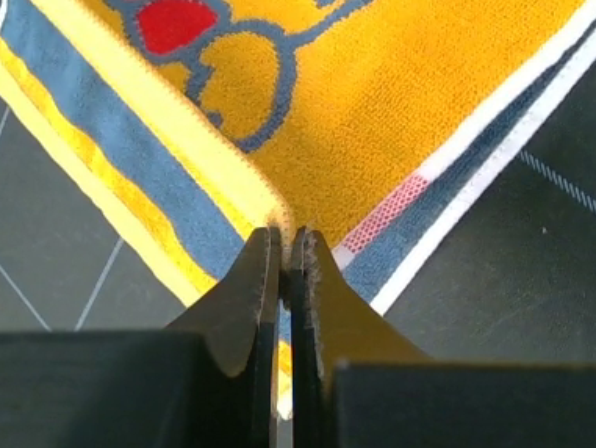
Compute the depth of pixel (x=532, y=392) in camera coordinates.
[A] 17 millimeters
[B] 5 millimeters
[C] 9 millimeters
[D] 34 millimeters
D
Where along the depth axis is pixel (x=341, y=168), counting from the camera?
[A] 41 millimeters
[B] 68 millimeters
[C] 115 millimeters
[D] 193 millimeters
D
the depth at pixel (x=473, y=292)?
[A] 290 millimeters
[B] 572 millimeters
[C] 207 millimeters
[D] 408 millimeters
C
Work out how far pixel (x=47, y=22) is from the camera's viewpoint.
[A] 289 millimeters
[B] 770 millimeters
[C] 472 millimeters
A
